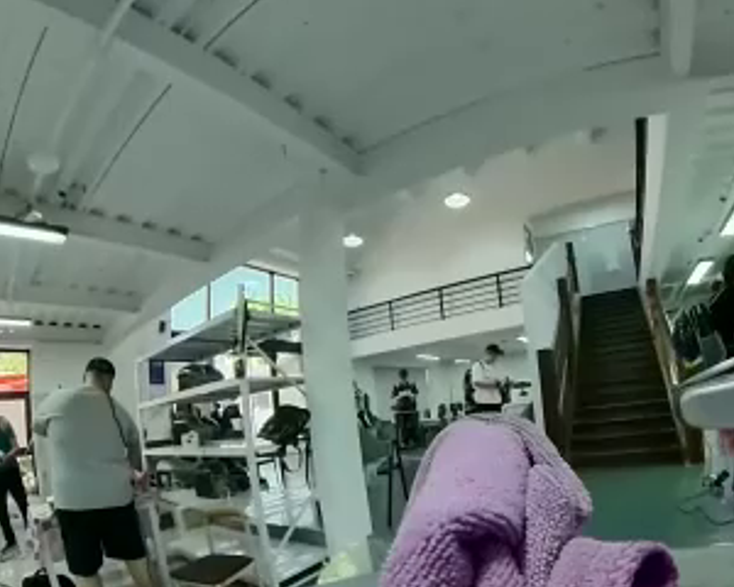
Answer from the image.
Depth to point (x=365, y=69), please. 191cm.
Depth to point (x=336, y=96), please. 210cm.
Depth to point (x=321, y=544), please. 243cm.
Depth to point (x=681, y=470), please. 205cm.
